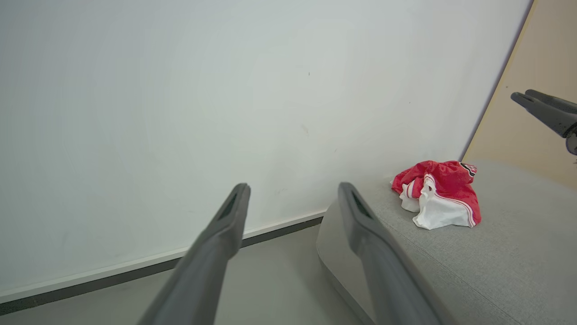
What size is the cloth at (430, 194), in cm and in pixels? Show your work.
Actual size ≈ 17.5 cm
Opposite edges: (399, 196), (475, 192)
Apparent size = √((475 − 399)² + (196 − 192)²) = 76 px
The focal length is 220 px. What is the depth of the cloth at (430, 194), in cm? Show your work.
Distance from the camera = focal length × actual size / apparent size = 220 × 17.5 / 76 = 50.7 cm
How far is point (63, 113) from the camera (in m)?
0.39
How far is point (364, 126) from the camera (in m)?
0.84
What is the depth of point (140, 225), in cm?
56.5
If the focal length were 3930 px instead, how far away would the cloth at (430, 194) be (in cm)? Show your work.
Distance from the camera = focal length × actual size / apparent size = 3930 × 17.5 / 76 = 904.9 cm
